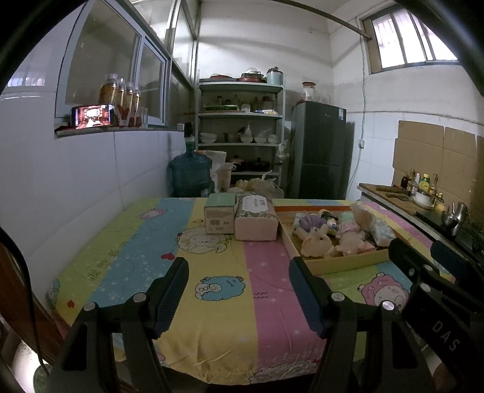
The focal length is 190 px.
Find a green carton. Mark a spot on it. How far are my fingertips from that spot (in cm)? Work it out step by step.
Where the fingertips would meet: pixel (239, 259), depth ~ 13.1 cm
Green carton: pixel (219, 214), depth ~ 38.1 cm
Ahead = object depth - fingertip depth = 38.1 - 13.1 = 25.0 cm
Right of the fingertips ~ -4.2 cm
Down from the fingertips ~ -2.7 cm
Total distance = sqrt(ahead**2 + right**2 + down**2) = sqrt(25.0**2 + (-4.2)**2 + (-2.7)**2) = 25.5 cm
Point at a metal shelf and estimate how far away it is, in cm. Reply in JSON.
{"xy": [238, 133], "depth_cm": 207.5}
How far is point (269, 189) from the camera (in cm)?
124.6
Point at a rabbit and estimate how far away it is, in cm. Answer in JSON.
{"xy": [316, 240], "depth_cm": 31.1}
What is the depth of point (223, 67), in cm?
186.7
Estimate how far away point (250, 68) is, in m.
1.696
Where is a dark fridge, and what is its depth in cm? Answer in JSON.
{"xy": [320, 151], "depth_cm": 186.5}
